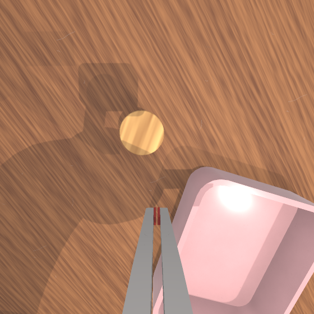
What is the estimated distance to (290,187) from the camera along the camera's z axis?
0.690 ft

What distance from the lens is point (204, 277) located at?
0.232 meters

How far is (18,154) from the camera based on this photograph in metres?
0.199

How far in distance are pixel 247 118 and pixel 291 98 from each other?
5.0 centimetres

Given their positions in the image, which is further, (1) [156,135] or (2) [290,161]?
(2) [290,161]

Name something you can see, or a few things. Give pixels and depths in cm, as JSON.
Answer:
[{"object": "tray", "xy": [241, 245], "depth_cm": 22.3}, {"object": "cylinder", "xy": [141, 132], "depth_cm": 13.6}]

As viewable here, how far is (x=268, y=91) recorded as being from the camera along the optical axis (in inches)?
7.37

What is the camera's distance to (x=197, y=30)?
0.573 feet

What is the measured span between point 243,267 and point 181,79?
247 millimetres

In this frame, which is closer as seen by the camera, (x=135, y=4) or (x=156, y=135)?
(x=156, y=135)

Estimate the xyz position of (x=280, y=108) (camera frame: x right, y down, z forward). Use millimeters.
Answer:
(135, -53, 191)

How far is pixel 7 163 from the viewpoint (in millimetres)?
201

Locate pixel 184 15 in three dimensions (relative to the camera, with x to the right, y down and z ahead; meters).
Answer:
(0.027, -0.139, 0.172)

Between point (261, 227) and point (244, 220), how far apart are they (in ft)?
0.079

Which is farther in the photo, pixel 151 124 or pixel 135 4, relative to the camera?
pixel 135 4

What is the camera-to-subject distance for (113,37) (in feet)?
0.575

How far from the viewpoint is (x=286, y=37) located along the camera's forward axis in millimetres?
177

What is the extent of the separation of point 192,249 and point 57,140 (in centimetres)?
21.0
